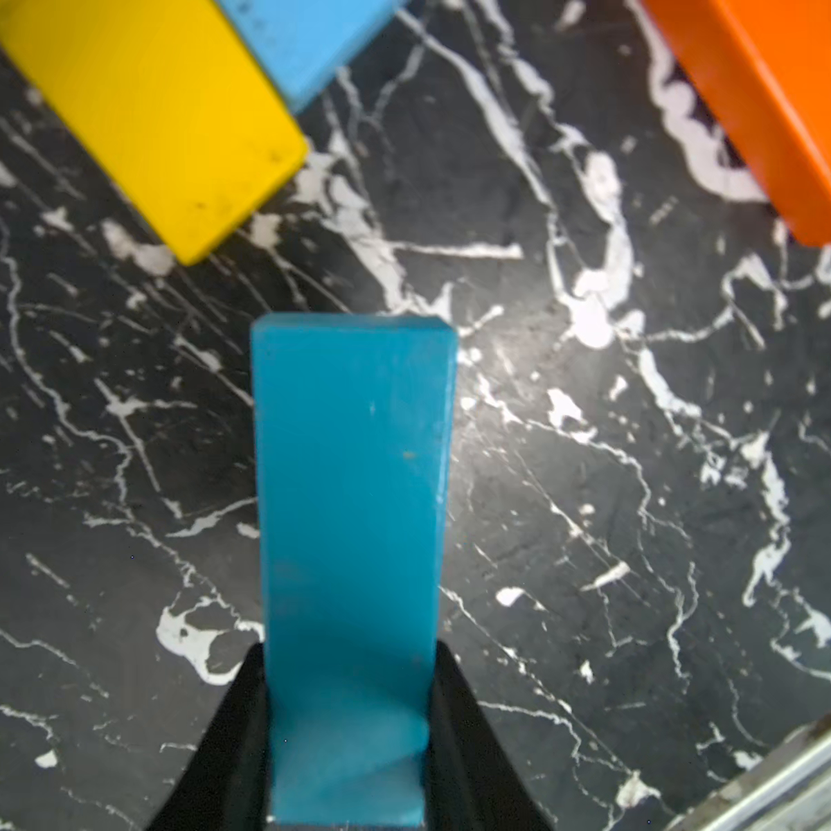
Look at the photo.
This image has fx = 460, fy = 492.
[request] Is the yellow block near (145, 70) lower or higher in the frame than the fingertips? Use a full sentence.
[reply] The yellow block near (145, 70) is higher in the frame.
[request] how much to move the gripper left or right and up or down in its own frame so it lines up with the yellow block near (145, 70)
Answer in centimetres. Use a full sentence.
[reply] Move the gripper 3.2 centimetres to the left and 9.9 centimetres up.
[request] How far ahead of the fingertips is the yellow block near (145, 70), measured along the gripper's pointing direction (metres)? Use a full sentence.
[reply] Ignoring sideways offset, the yellow block near (145, 70) is ahead of the fingertips along the approach axis by 0.024 metres.
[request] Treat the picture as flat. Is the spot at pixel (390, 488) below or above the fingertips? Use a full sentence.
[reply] In the picture, the spot at pixel (390, 488) is above the fingertips.
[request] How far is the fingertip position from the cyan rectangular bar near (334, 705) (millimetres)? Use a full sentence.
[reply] The separation between the fingertips and the cyan rectangular bar near (334, 705) measures 20 millimetres.
